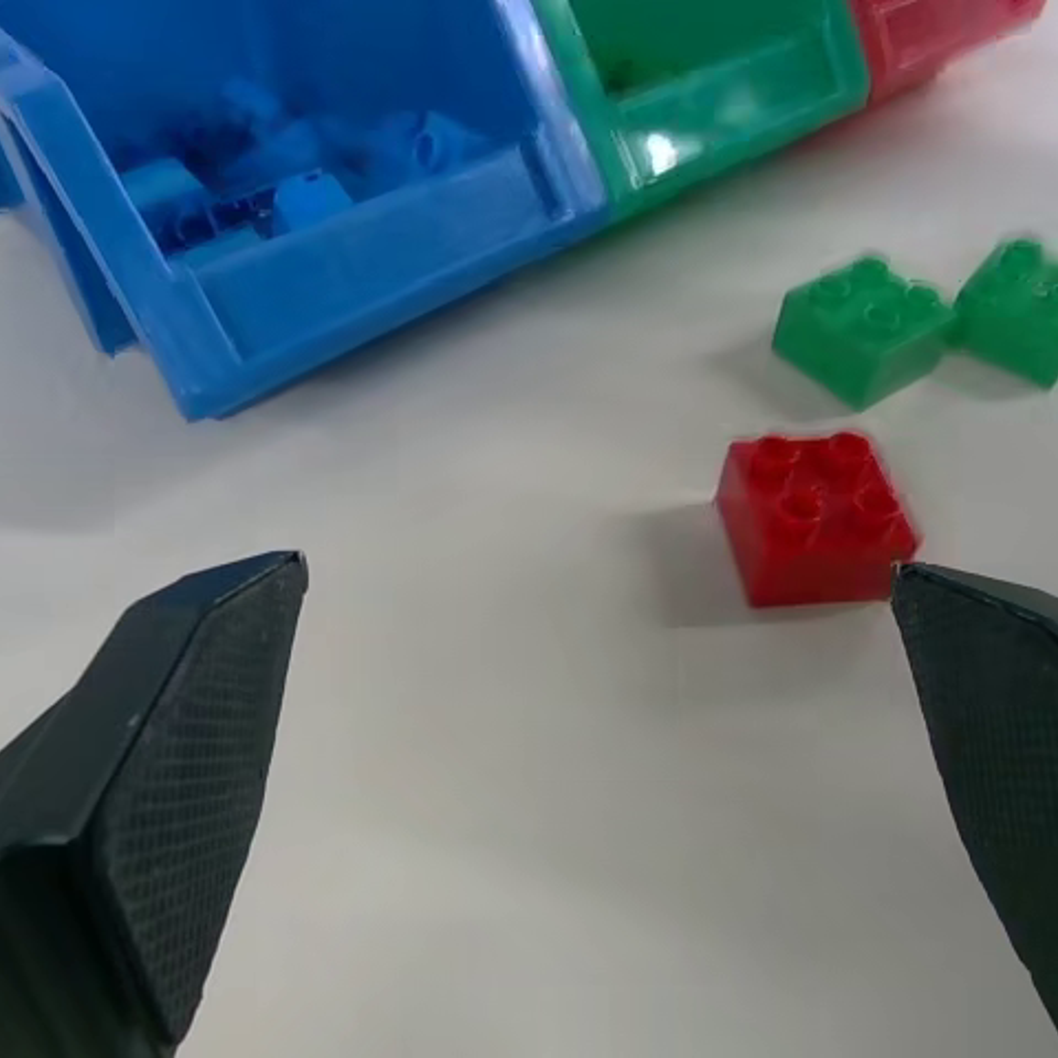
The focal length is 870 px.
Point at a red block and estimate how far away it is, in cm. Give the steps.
Position in the image: (816, 514)
Edges: (723, 524), (907, 513)
Apparent size = √((907 − 723)² + (524 − 513)²) = 184 px
True size ≈ 3.9 cm
Distance = focal length × true size / apparent size = 870 × 3.9 / 184 = 18.4 cm
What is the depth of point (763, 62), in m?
0.275
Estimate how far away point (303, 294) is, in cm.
20.1
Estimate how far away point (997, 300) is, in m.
0.234
